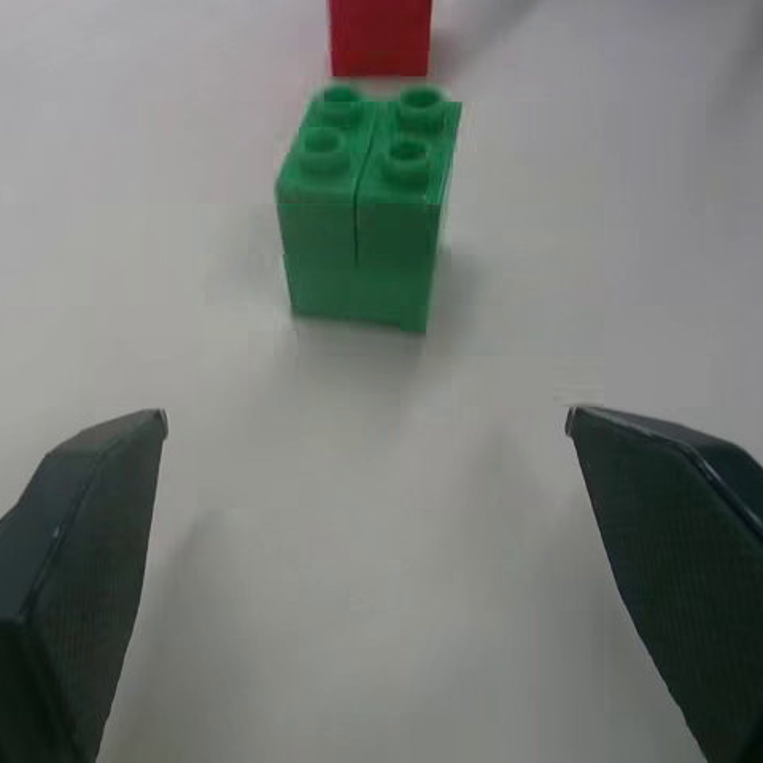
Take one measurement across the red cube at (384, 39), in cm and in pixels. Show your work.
True span ~ 3.0 cm
Endpoints: (329, 39), (429, 39)
Apparent span = 429 - 329 = 100 px
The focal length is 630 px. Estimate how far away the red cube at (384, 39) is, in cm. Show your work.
Distance = focal length * true span / apparent span = 630 * 3.0 / 100 = 18.9 cm
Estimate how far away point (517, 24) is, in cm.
20.4
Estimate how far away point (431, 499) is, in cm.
11.5
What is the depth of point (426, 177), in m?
0.12
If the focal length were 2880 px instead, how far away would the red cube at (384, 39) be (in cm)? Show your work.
Distance = focal length * true span / apparent span = 2880 * 3.0 / 100 = 86.4 cm
